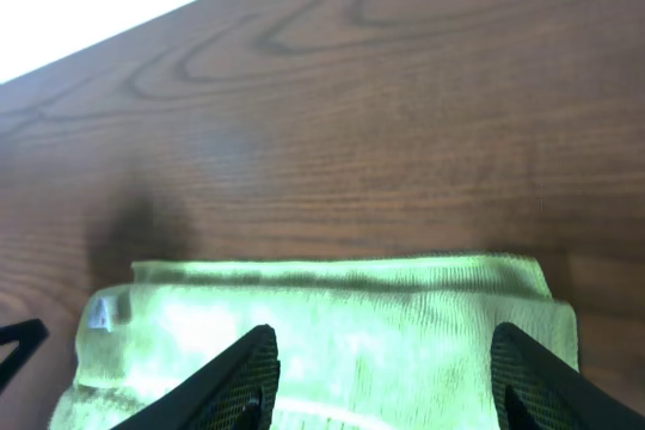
1. Is the cloth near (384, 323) less than 0.04 m away from the gripper tips or not?
no
